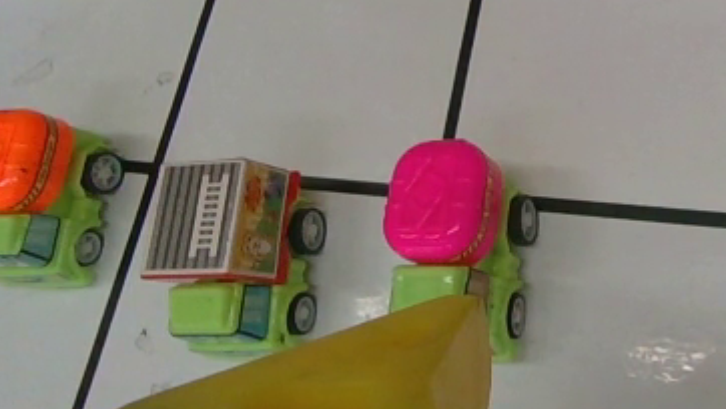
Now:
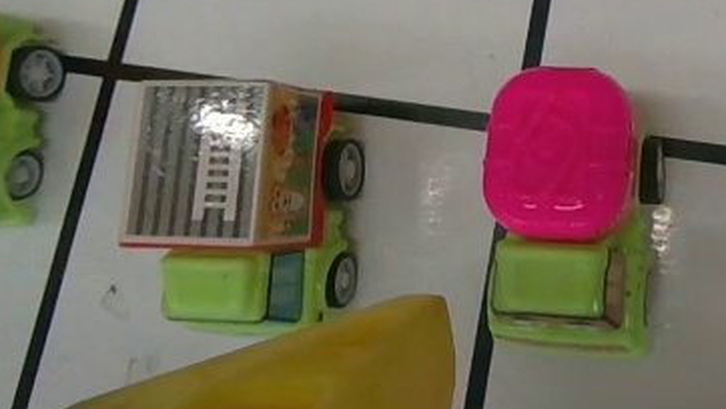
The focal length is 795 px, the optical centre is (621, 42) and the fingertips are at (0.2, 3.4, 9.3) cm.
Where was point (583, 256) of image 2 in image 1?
[449, 273]
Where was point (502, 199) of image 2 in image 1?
[393, 233]
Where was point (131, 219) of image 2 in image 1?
[149, 258]
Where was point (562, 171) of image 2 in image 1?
[431, 209]
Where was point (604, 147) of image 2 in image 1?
[462, 192]
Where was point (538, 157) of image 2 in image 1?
[417, 201]
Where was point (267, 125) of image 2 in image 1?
[242, 188]
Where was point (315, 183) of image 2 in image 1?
[282, 236]
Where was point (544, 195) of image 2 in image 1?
[418, 227]
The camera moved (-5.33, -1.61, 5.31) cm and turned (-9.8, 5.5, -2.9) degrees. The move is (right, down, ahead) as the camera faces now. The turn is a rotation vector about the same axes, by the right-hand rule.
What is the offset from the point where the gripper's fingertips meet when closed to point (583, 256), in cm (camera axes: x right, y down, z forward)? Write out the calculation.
Same point in image 1: (449, 273)
Lens distortion: small
Without the rotation = (449, 273) rotated by (9.8, -5.5, 2.9) degrees = (366, 124)
Parallax in x = 366 - 583 = -217 px
Pixels from centre = 366 - 621 = -255 px
Depth = (focal length × move right - pixels from centre × move ahead) / parallax = (795 × (-5.33) - (-255) × 5.31) / (-217) = (-4237.35 - (-1354.05)) / (-217) = -2883.3 / (-217) = 13.3 cm
Right of the camera = (x - centre x) × depth / focal length = (583 - 621) × 13.3 / 795 = -0.6 cm
Down from the camera = (y - centre y) × depth / focal length = (256 - 42) × 13.3 / 795 = 3.6 cm
From the fingertips = (right, down, depth) - fingertips = (-0.6, 3.6, 13.3) - (0.2, 3.4, 9.3) = (-0.8, 0.2, 4.0) cm
Between the fingers? no
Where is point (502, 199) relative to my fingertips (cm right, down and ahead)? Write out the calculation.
Same point in image 1: (393, 233)
Lens distortion: small
Without the rotation = (393, 233) rotated by (9.8, -5.5, 2.9) degrees = (308, 84)
Parallax in x = 308 - 502 = -194 px
Pixels from centre = 308 - 621 = -313 px
Depth = (focal length × move right - pixels from centre × move ahead) / parallax = (795 × (-5.33) - (-313) × 5.31) / (-194) = (-4237.35 - (-1662.03)) / (-194) = -2575.32 / (-194) = 13.3 cm
Right of the camera = (x - centre x) × depth / focal length = (502 - 621) × 13.3 / 795 = -2.0 cm
Down from the camera = (y - centre y) × depth / focal length = (199 - 42) × 13.3 / 795 = 2.6 cm
From the fingertips = (right, down, depth) - fingertips = (-2.0, 2.6, 13.3) - (0.2, 3.4, 9.3) = (-2.2, -0.8, 4.0) cm
Between the fingers? no
